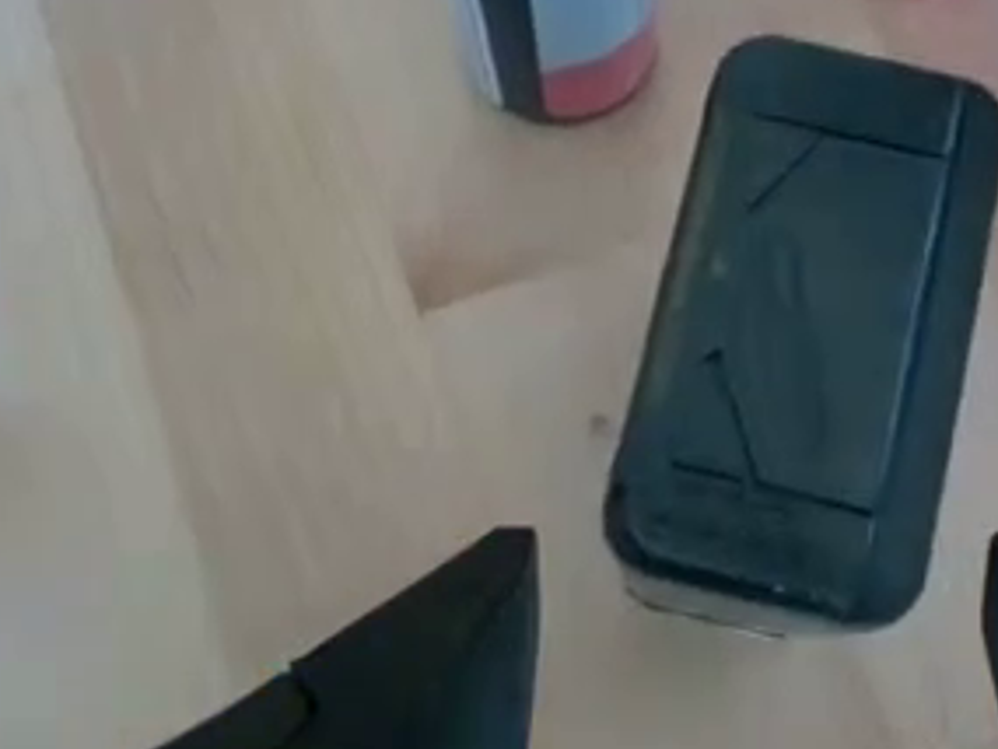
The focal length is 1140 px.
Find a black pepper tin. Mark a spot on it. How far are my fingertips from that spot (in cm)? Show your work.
Where the fingertips would meet: pixel (777, 581), depth: about 10.9 cm
Black pepper tin: pixel (803, 369), depth: about 10.9 cm
Forward = object depth - fingertip depth = 10.9 - 10.9 = 0.0 cm
Right of the fingertips: about 0.2 cm
Down from the fingertips: about -2.0 cm
Distance = sqrt(forward^2 + right^2 + down^2) = sqrt(0.0^2 + 0.2^2 + (-2.0)^2) = 2.0 cm
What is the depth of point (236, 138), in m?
0.203
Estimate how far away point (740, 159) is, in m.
0.114
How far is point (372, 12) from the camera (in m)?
0.208
